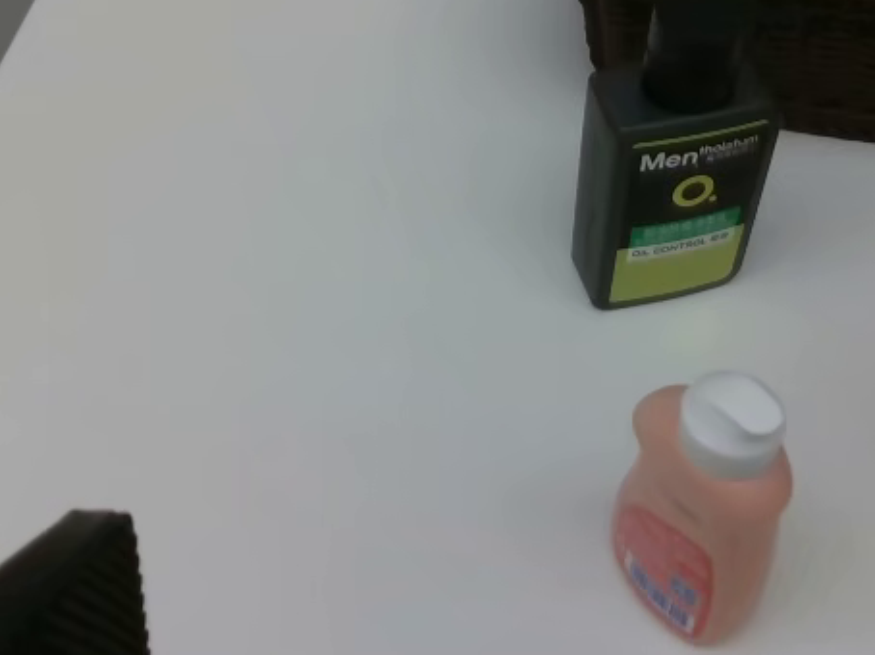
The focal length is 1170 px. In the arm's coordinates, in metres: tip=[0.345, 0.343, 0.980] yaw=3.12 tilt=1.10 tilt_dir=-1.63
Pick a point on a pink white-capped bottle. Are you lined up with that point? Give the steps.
Pink white-capped bottle: pixel (700, 521)
Going straight down, the gripper lands: below the picture
Gap right in the picture: about 0.081 m
Gap up in the picture: about 0.124 m
Picture right, in the arm's axes = (cos(yaw), sin(yaw)) = (cos(3.12), sin(3.12)) = (-1.000, 0.022)
Picture up, in the arm's axes = (-sin(yaw), cos(yaw)) = (-0.022, -1.000)
Move = gap right * picture right + gap up * picture up = 0.081 * (-1.000, 0.022) + 0.124 * (-0.022, -1.000) = (-0.084, -0.122) m
Goal = tip + move = (0.345, 0.343) + (-0.084, -0.122) = (0.261, 0.221) m
Distance to move = sqrt((-0.084)^2 + (-0.122)^2) = 0.148 m
Lined up (within 0.02 m)? 0.148 >= 0.02, so no
